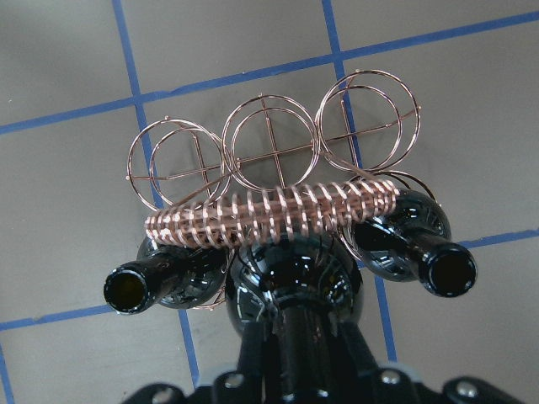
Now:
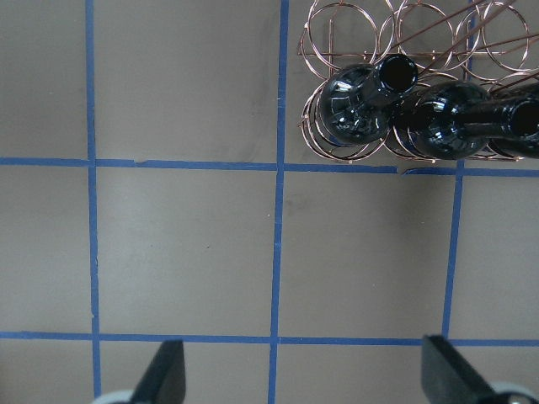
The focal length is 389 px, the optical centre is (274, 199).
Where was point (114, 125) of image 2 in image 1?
[6, 286]
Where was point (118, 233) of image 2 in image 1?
[33, 393]
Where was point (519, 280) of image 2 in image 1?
[477, 368]
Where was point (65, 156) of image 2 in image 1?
out of view
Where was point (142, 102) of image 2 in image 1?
[28, 258]
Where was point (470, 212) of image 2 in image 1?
[399, 303]
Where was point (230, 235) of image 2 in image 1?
[144, 376]
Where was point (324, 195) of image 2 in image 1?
hidden
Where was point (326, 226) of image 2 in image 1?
hidden
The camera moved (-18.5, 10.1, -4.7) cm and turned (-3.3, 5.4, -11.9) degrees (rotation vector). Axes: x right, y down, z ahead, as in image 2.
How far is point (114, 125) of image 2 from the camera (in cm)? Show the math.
Same point in image 1: (6, 286)
Lens distortion: small
Without the rotation = (6, 286) rotated by (3.3, -5.4, 11.9) degrees = (-61, 204)
Disparity in x = -61 - 114 = -175 px
Pixels from centre = -61 - 274 = -335 px
Depth = (focal length * move right - pixels from centre * move ahead) / disparity = (389 * (-18.5) - (-335) * (-4.7)) / (-175) = (-7196.5 - 1574.5) / (-175) = -8771 / (-175) = 50.1 cm
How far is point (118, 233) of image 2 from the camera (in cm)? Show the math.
Same point in image 1: (33, 393)
Lens distortion: small
Without the rotation = (33, 393) rotated by (3.3, -5.4, 11.9) degrees = (-49, 319)
Disparity in x = -49 - 118 = -167 px
Pixels from centre = -49 - 274 = -323 px
Depth = (focal length * move right - pixels from centre * move ahead) / disparity = (389 * (-18.5) - (-323) * (-4.7)) / (-167) = (-7196.5 - 1518.1) / (-167) = -8714.6 / (-167) = 52.2 cm
